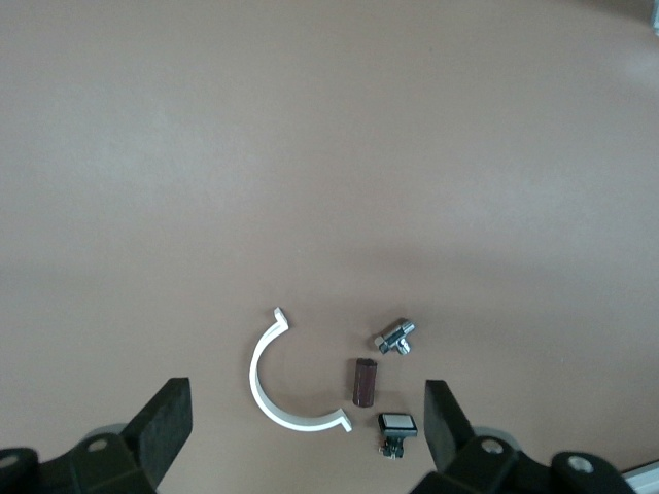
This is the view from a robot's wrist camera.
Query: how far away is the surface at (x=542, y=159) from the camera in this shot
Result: around 55.8 cm
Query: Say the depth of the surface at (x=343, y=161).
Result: around 53.2 cm
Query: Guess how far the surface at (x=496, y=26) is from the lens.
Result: around 53.0 cm
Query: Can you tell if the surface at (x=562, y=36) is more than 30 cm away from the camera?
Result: yes
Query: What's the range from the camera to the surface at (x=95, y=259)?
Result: around 51.8 cm
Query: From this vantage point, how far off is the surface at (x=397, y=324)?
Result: around 56.6 cm
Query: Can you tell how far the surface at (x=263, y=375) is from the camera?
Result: around 55.8 cm
